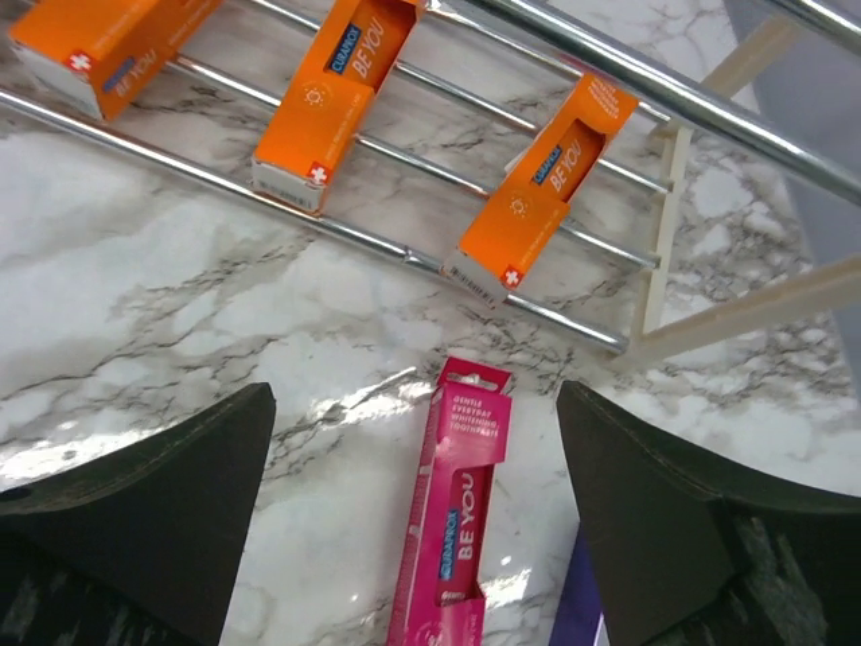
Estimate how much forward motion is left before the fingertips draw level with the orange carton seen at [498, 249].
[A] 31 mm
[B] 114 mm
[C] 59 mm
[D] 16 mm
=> B
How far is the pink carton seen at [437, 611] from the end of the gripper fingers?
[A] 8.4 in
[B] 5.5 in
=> B
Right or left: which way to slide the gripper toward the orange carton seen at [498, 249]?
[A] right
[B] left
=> A
